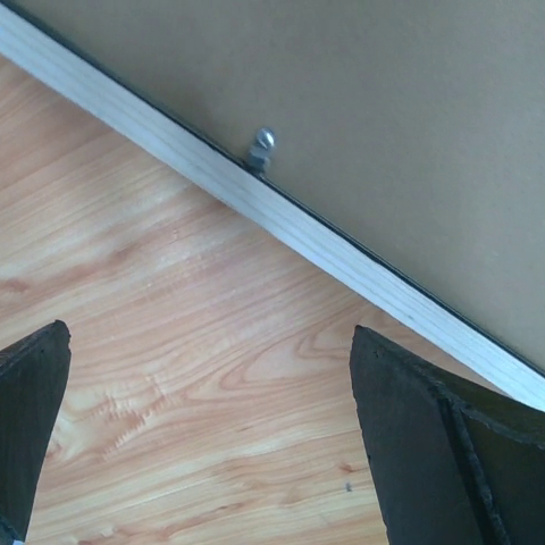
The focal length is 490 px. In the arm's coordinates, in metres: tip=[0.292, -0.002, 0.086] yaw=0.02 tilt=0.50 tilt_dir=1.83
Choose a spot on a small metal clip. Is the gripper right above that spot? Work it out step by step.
Small metal clip: pixel (261, 148)
Going straight down, the gripper lands at: (230, 249)
Gap right in the picture ≈ 0.011 m
Gap up in the picture ≈ 0.045 m
Picture right, in the arm's axes = (cos(yaw), sin(yaw)) = (cos(0.02), sin(0.02)) = (1.000, 0.020)
Picture up, in the arm's axes = (-sin(yaw), cos(yaw)) = (-0.020, 1.000)
Move = gap right × picture right + gap up × picture up = 0.011 × (1.000, 0.020) + 0.045 × (-0.020, 1.000) = (0.010, 0.045) m
Goal = tip + move = (0.292, -0.002) + (0.010, 0.045) = (0.302, 0.043) m
Distance to move = √(0.010² + 0.045²) = 0.046 m
Lined up (within 0.02 m)? 0.046 ≥ 0.02, so no
